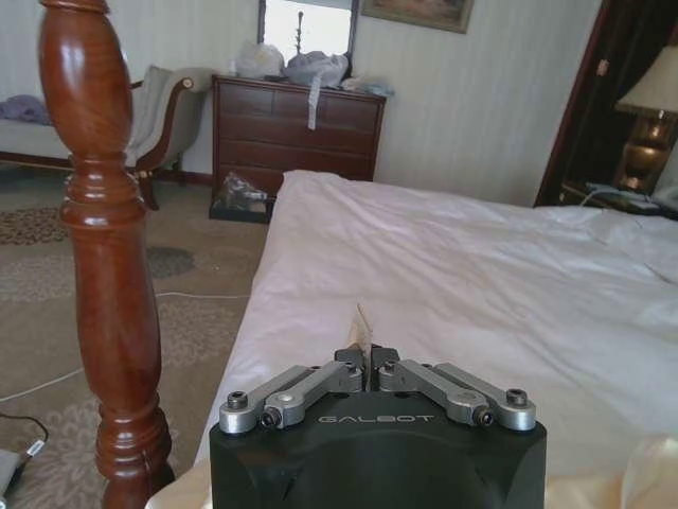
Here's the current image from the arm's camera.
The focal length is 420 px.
From the viewpoint of this photo, the spot at pixel column 116, row 477 is 59.6 centimeters away.
Between the spot at pixel column 35, row 298 and the spot at pixel column 206, row 347, the distance is 77.5 centimeters.
In this image, the depth of the spot at pixel column 476, row 237 is roughly 119.3 centimeters.
The actual distance between the spot at pixel column 116, row 477 and the spot at pixel column 12, row 69 is close to 365.2 centimeters.
Straight-line distance, the spot at pixel column 592, row 292 to the spot at pixel column 476, row 237: 33.5 centimeters.
The spot at pixel column 206, row 347 appears at a camera distance of 156.6 centimeters.
In this image, the depth of the spot at pixel column 61, row 97 is roughly 39.6 centimeters.
In this image, the depth of the spot at pixel column 12, row 69 is roughly 304.4 centimeters.
